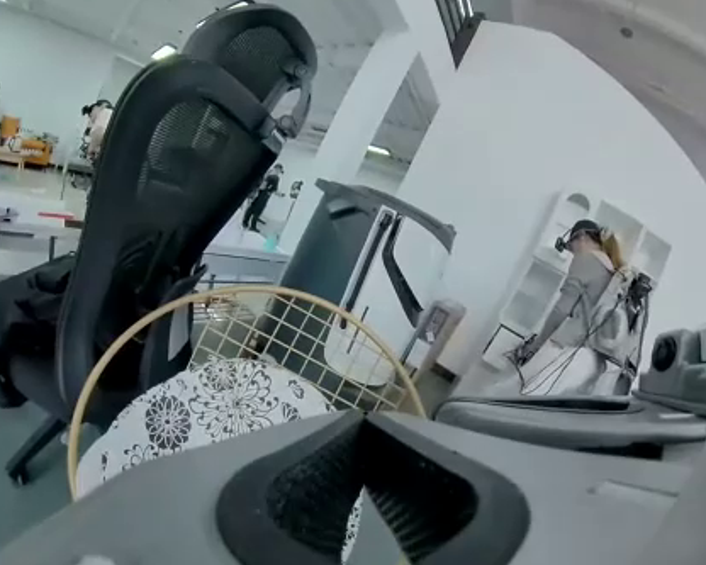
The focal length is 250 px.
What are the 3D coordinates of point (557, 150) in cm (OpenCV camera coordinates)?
(161.0, -106.4, 158.5)

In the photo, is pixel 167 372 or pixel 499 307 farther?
pixel 499 307

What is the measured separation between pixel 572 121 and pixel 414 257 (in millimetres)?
2014

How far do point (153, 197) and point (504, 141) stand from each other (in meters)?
2.440

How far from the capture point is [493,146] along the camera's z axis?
1.886 m

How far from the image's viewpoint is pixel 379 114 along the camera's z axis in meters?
1.583

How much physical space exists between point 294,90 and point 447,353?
6.794ft

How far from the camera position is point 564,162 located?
5.100 feet

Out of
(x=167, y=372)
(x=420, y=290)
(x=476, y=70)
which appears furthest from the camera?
(x=476, y=70)

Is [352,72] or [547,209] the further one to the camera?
[352,72]

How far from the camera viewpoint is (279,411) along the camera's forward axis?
393mm

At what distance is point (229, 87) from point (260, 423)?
47.4 cm

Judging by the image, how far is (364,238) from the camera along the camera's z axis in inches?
40.35

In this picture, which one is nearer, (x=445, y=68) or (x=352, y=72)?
(x=445, y=68)

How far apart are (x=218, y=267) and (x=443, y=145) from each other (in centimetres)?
211.2

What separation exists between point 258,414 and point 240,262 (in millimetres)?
1116

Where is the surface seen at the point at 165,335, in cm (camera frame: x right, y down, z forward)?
(-36.2, 10.0, 42.8)

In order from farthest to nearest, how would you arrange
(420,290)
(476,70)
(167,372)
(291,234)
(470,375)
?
(476,70), (291,234), (470,375), (420,290), (167,372)

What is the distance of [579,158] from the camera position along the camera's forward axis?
148.2 cm

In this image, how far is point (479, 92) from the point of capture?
76.47 inches

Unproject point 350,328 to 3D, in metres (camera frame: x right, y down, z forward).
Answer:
(-0.011, 0.192, 1.059)

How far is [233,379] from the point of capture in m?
0.400

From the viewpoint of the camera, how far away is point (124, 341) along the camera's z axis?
0.312 m
